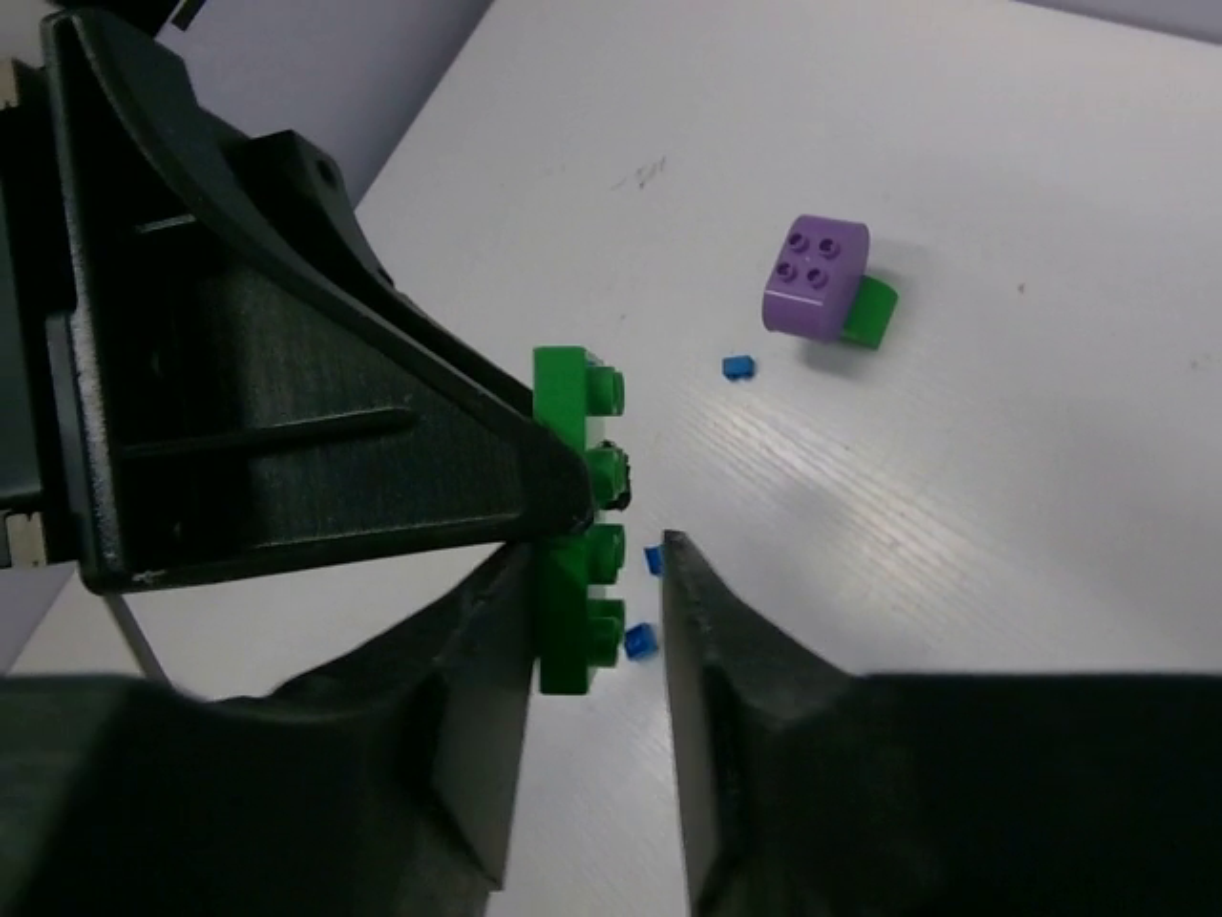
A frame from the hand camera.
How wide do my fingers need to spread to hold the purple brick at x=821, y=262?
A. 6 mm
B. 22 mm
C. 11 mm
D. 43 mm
D.
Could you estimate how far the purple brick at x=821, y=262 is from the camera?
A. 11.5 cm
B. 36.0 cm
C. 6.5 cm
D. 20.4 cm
B.
